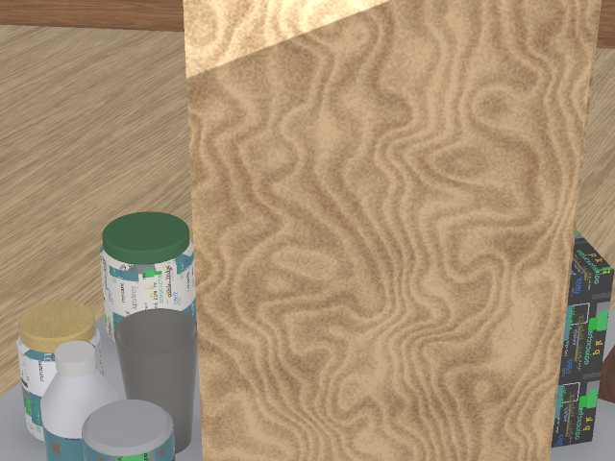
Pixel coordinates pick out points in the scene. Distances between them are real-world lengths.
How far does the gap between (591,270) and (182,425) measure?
36.1 centimetres

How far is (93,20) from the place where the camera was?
160.88 inches

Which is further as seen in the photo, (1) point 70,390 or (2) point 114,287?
(2) point 114,287

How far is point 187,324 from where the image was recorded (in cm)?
110.9

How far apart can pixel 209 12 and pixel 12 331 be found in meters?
1.89

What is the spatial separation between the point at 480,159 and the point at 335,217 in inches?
3.92

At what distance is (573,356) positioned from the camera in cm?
108.9

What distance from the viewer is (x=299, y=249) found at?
86.0 cm

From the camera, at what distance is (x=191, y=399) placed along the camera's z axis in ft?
3.63

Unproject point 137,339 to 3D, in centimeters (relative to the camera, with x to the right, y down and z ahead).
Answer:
(-14.3, 9.2, 111.9)

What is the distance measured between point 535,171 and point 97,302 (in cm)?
191.6

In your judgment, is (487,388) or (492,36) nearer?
(492,36)

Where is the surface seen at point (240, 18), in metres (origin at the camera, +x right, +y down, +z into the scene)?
(-0.039, -0.125, 0.783)

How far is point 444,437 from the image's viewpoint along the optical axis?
37.10 inches

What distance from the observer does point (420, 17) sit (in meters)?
0.79

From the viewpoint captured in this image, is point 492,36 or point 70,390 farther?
point 70,390

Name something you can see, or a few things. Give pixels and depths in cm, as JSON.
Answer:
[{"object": "jar", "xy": [146, 266], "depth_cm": 121.3}]

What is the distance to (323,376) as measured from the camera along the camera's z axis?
90.9 centimetres
